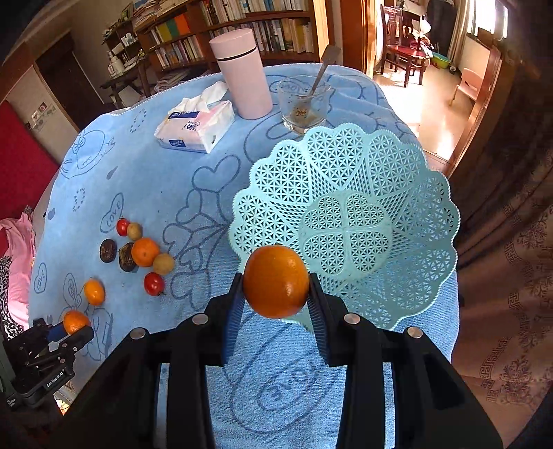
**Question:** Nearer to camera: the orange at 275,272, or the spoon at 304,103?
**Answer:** the orange

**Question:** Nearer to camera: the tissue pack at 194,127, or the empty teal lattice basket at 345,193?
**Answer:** the empty teal lattice basket

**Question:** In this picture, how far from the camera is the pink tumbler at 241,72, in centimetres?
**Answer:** 24.7 centimetres

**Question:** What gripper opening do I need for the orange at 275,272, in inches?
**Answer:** 1.4 inches

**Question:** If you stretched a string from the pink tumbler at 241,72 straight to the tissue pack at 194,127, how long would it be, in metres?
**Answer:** 0.110 metres

